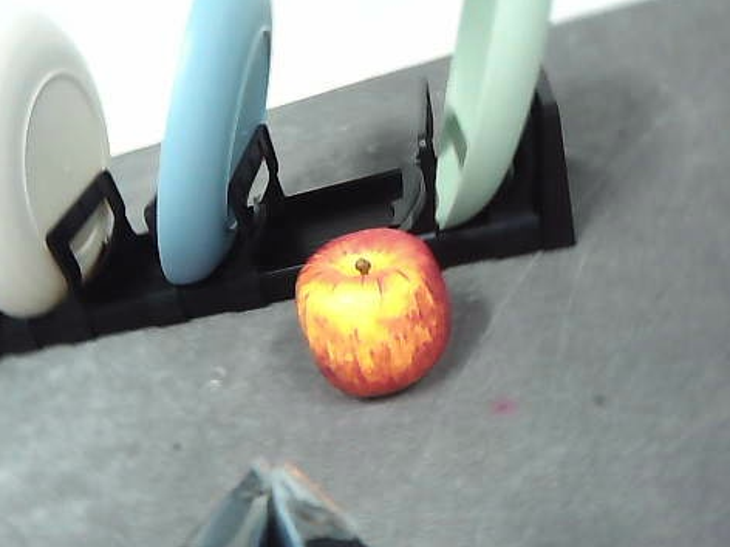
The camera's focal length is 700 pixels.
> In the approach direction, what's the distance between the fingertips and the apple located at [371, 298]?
16.4 cm
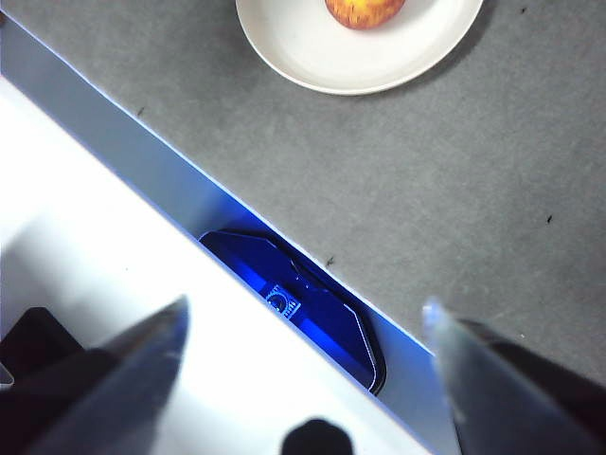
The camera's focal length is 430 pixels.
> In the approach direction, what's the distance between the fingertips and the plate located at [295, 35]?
28.3 cm
